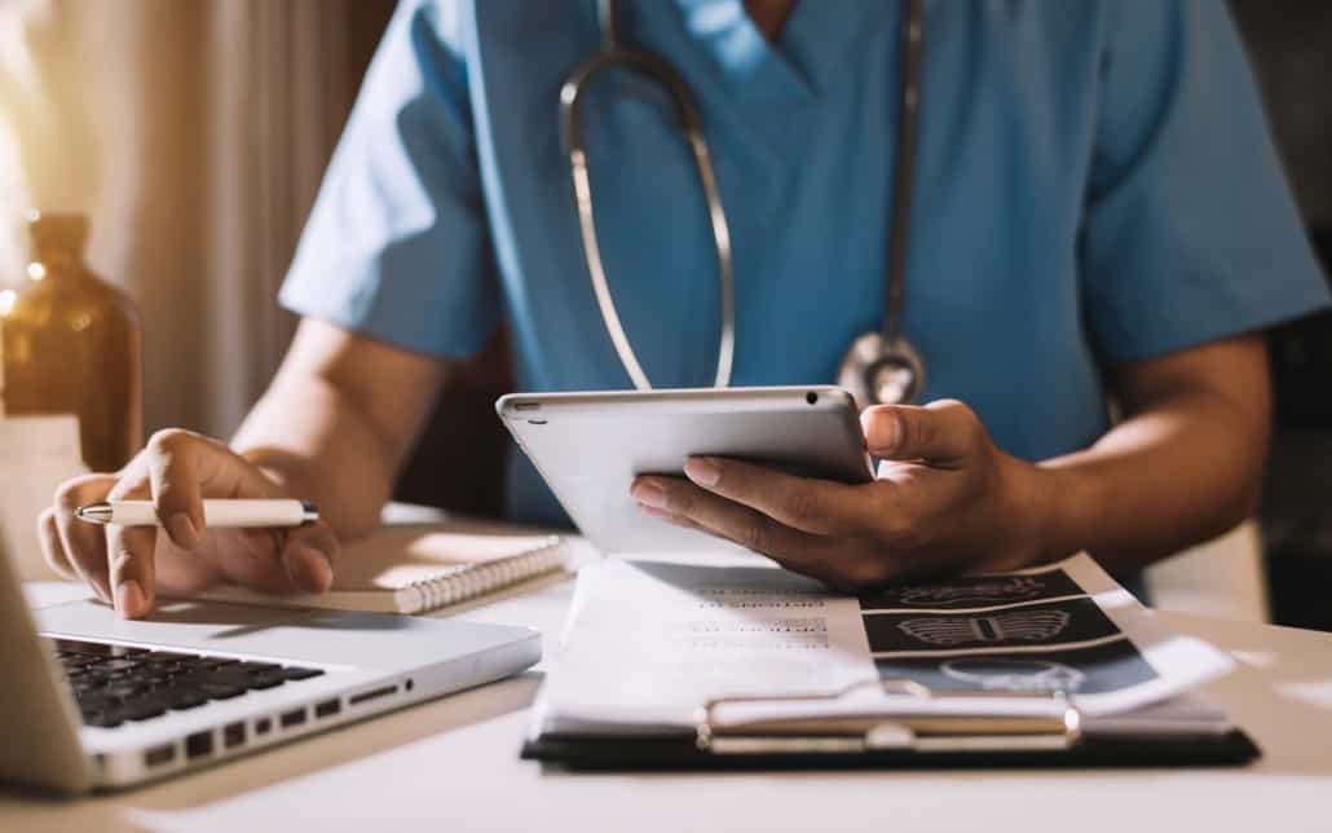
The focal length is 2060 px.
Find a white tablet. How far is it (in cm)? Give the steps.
Position in the image: (664, 443)
Edges: (530, 458), (860, 432)
Size in pixels = √((860 - 530)² + (458 - 432)²) = 331 px
Real size ≈ 11.8 cm
Distance = focal length · real size / size in pixels = 2060 · 11.8 / 331 = 73.4 cm
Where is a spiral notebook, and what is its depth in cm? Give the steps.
Position in the image: (420, 569)
Edges: (194, 596), (565, 549)
Size in pixels = √((565 - 194)² + (596 - 549)²) = 374 px
Real size ≈ 16.3 cm
Distance = focal length · real size / size in pixels = 2060 · 16.3 / 374 = 89.8 cm
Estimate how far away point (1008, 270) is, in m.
1.118
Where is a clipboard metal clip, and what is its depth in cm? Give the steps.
Position in the image: (887, 722)
Edges: (696, 726), (1079, 719)
Size in pixels = √((1079 - 696)² + (726 - 719)²) = 383 px
Real size ≈ 11.2 cm
Distance = focal length · real size / size in pixels = 2060 · 11.2 / 383 = 60.2 cm
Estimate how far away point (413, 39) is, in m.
1.166
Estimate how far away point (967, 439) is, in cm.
78.2
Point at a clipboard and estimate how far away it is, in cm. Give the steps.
Position in the image: (895, 739)
Edges: (528, 739), (1247, 739)
Size in pixels = 1247 - 528 = 719 px
Real size ≈ 21.0 cm
Distance = focal length · real size / size in pixels = 2060 · 21.0 / 719 = 60.2 cm
